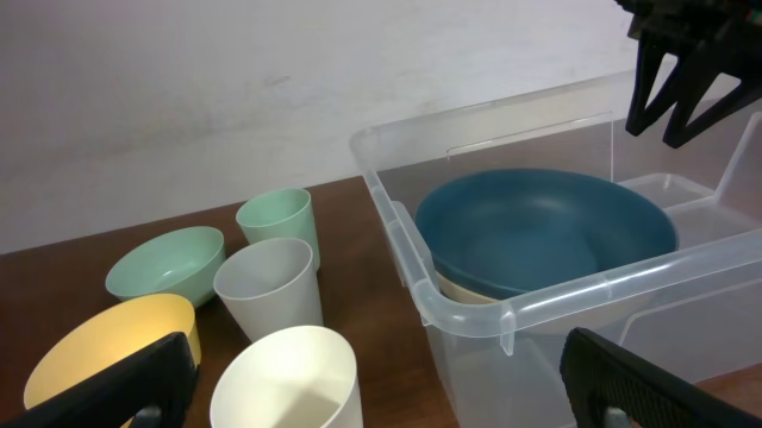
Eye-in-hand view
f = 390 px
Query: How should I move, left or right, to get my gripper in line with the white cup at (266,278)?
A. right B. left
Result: B. left
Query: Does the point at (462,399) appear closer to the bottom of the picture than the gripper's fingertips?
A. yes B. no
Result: A. yes
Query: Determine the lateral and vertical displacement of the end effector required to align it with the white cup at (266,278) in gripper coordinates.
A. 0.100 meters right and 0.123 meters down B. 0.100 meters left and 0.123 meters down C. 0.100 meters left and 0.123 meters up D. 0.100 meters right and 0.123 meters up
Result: B. 0.100 meters left and 0.123 meters down
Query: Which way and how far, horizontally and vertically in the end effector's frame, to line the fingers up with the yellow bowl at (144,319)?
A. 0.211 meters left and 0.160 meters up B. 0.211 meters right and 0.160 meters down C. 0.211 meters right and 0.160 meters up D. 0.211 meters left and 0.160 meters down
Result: D. 0.211 meters left and 0.160 meters down
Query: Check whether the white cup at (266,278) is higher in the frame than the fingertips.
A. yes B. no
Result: A. yes
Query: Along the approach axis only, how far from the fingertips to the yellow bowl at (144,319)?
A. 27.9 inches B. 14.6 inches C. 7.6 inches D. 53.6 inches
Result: C. 7.6 inches
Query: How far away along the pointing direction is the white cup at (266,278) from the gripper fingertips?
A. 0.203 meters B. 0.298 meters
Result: A. 0.203 meters
